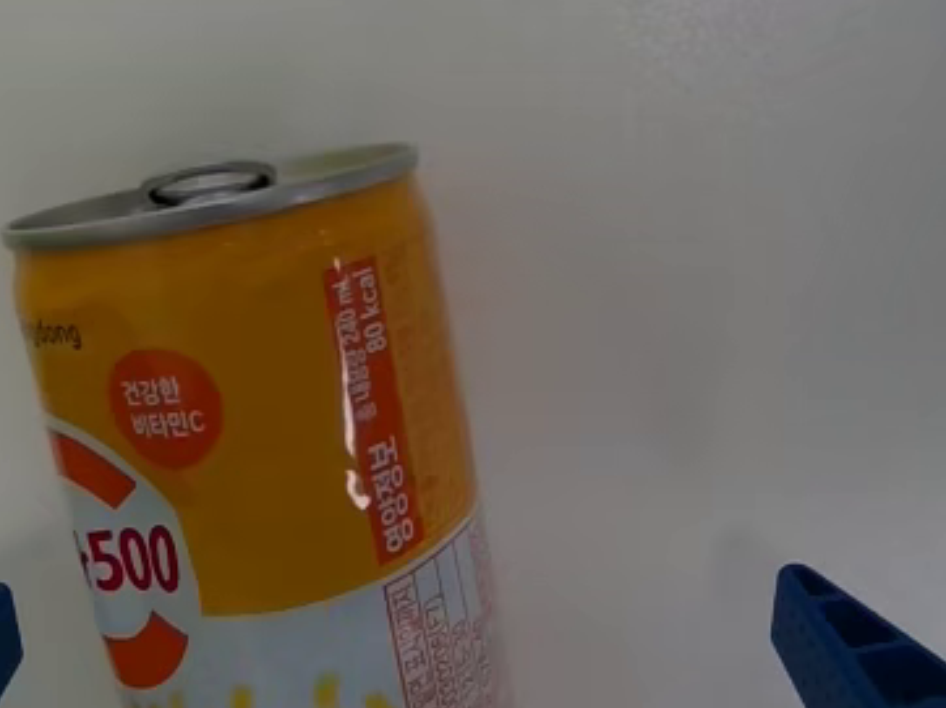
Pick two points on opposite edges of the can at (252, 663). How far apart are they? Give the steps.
Actual size ~ 4.9 cm
Edges: (120, 688), (495, 620)
Size in the image = sqrt((495 - 120)**2 + (688 - 620)**2) = 381 px
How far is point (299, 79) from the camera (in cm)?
15.2
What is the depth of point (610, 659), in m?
0.166
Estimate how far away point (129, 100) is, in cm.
15.7
